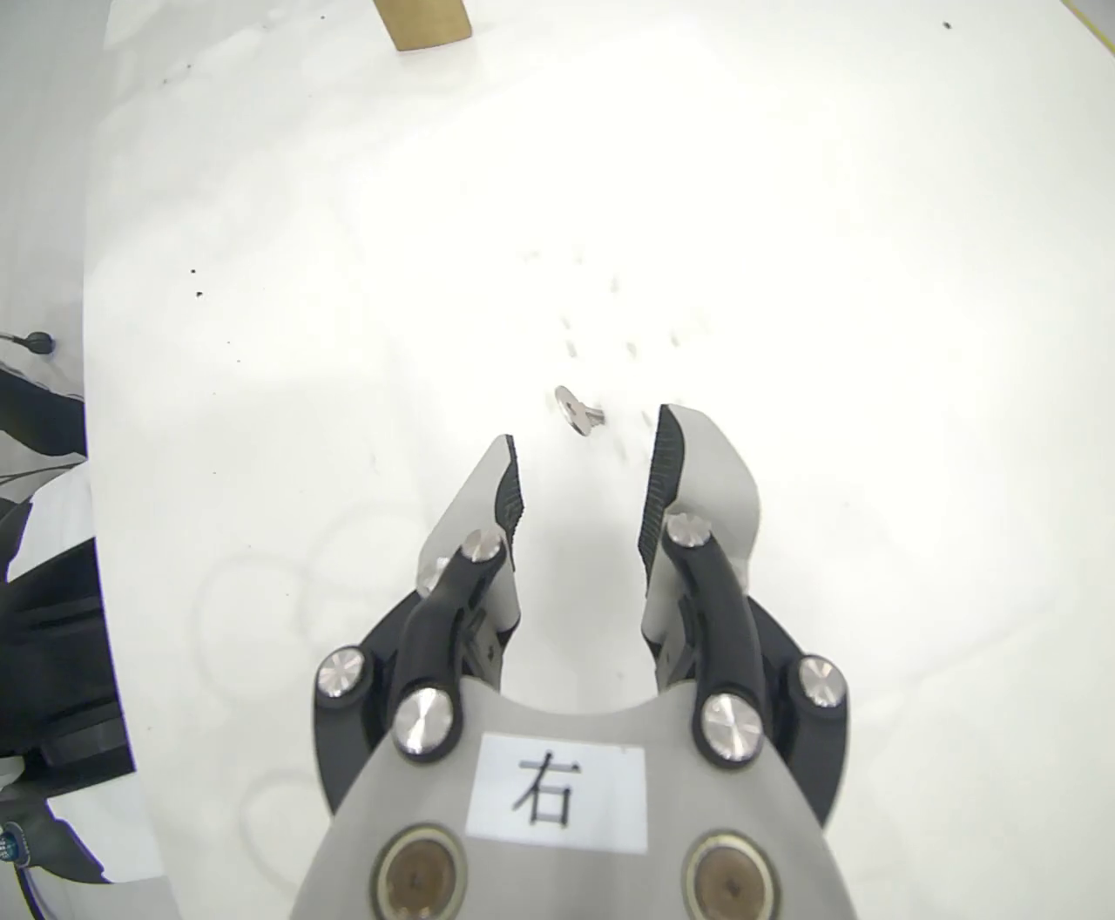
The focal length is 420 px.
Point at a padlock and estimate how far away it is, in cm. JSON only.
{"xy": [422, 22], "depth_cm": 20.9}
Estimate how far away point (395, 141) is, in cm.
21.3
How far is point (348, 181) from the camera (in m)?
0.214
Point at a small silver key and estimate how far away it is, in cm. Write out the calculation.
Position in the image: (579, 411)
Edges: (555, 399), (597, 426)
Size in the image = sqrt((597 - 555)^2 + (426 - 399)^2) = 50 px
True size ≈ 2.0 cm
Distance from the camera = focal length * true size / size in the image = 420 * 2.0 / 50 = 16.8 cm
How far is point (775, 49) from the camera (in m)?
0.191
